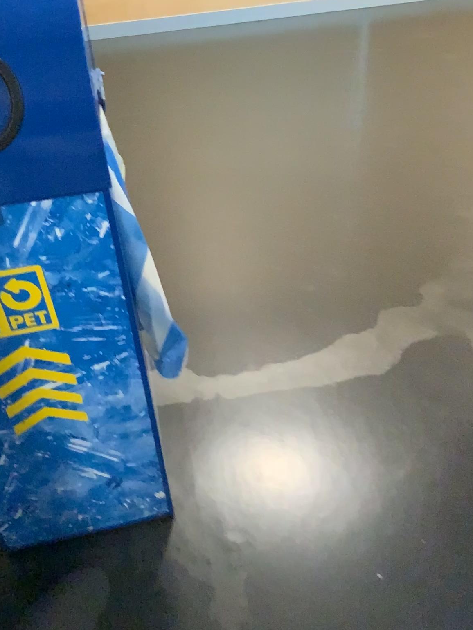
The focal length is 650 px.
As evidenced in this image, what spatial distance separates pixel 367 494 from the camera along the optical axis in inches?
58.2

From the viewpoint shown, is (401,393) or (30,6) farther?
(401,393)

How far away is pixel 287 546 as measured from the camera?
1.40 meters

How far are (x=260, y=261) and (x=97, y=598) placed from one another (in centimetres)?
112

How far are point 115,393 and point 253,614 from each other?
53cm

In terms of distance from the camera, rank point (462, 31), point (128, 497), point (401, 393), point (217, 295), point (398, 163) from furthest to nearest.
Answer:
point (462, 31) > point (398, 163) > point (217, 295) > point (401, 393) > point (128, 497)

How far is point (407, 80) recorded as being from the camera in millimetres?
3039

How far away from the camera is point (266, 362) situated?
1.78 metres

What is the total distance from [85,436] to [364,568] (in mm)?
632

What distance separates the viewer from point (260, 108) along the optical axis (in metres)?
2.89

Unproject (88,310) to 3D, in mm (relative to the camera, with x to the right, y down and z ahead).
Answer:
(-231, -7, 1014)

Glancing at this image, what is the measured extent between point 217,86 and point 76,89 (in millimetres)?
2427

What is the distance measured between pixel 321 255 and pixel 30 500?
1194mm

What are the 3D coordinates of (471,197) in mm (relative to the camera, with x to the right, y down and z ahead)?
(837, -420, 2305)

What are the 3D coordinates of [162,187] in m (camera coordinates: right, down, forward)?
(-0.28, -0.48, 2.43)

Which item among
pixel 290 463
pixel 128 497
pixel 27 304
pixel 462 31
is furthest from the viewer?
pixel 462 31

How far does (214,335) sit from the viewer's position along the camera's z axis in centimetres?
187

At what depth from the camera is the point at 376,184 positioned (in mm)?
2388

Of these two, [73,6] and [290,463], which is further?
[290,463]

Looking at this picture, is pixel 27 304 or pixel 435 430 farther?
pixel 435 430

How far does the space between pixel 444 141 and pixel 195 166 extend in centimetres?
100

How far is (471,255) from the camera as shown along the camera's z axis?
2.07m

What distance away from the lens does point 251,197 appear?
2.37 m
